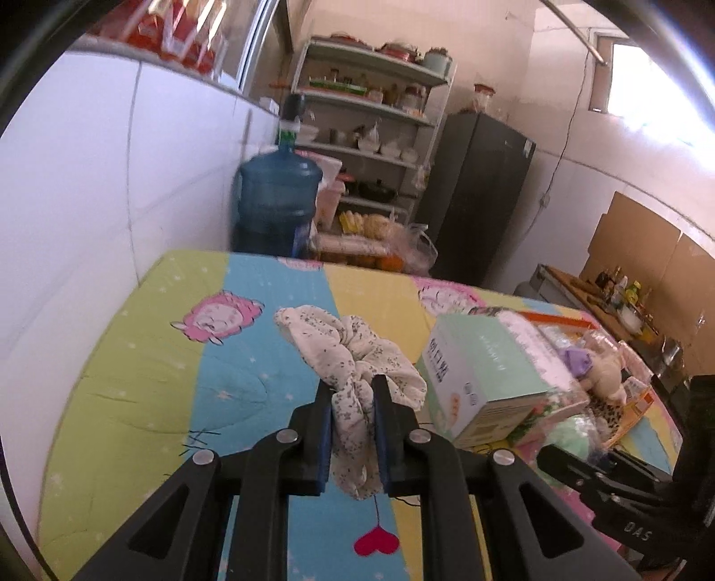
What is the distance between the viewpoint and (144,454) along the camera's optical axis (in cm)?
12.1

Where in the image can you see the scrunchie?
(353,358)

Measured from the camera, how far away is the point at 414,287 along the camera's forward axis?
0.384 meters

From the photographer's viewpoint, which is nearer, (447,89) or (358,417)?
(358,417)

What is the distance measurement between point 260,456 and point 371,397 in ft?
0.168

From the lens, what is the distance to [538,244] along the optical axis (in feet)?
5.551

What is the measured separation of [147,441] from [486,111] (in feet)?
8.097

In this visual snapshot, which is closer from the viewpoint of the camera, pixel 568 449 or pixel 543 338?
pixel 568 449

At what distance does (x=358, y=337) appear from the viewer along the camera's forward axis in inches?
5.63

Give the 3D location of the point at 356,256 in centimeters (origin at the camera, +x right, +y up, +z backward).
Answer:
(0.5, 19.2, -92.9)

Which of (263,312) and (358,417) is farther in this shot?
(263,312)

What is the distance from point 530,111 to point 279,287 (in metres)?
2.673

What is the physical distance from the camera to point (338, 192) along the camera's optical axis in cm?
122.8

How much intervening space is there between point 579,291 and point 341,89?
5.787 ft

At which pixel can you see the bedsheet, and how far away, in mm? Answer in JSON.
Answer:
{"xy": [148, 385], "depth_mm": 163}

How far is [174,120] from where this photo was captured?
24.3cm

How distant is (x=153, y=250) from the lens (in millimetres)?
291

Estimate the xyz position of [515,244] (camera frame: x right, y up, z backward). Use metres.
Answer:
(1.308, 0.556, -1.917)

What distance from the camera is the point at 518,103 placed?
163.7 cm
